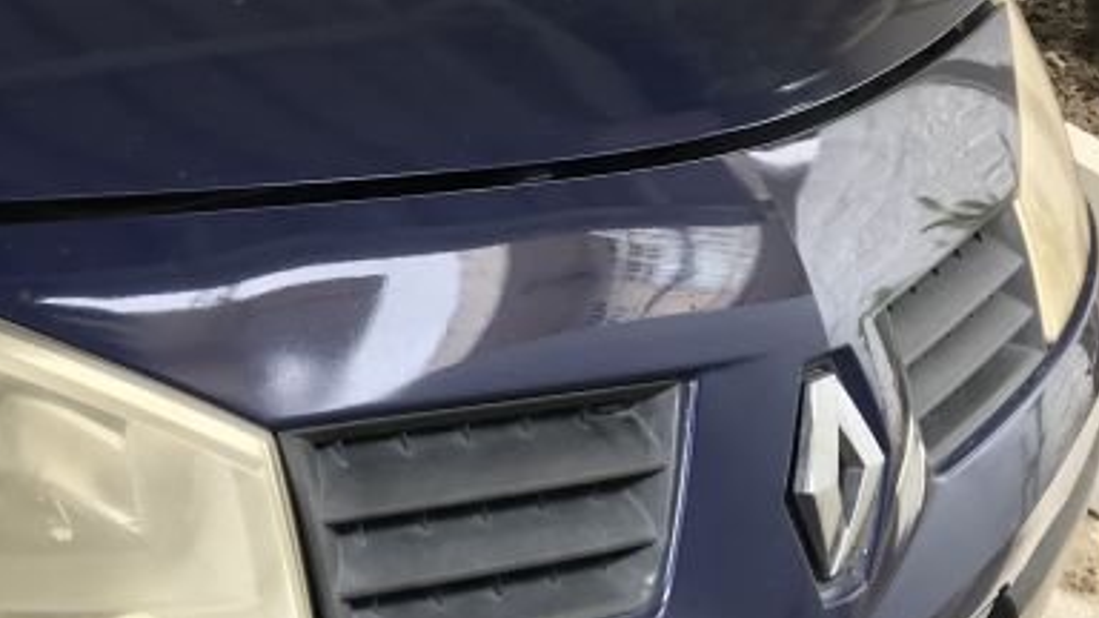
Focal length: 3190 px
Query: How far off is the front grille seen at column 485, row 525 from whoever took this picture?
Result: 75 in.
